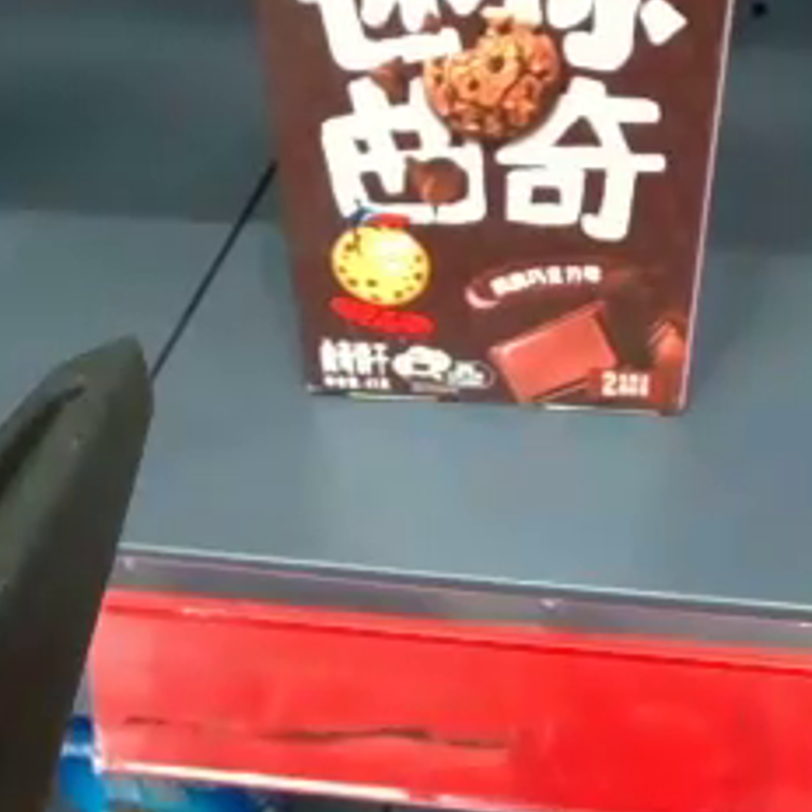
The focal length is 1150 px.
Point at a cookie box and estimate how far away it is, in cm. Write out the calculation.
Pixel: (495, 103)
Edges: (274, 99), (719, 99)
Apparent size = 719 - 274 = 445 px
Physical size ≈ 8.8 cm
Distance = focal length × physical size / apparent size = 1150 × 8.8 / 445 = 22.7 cm
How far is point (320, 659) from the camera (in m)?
0.240
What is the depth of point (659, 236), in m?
0.240
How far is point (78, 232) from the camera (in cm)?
33.9
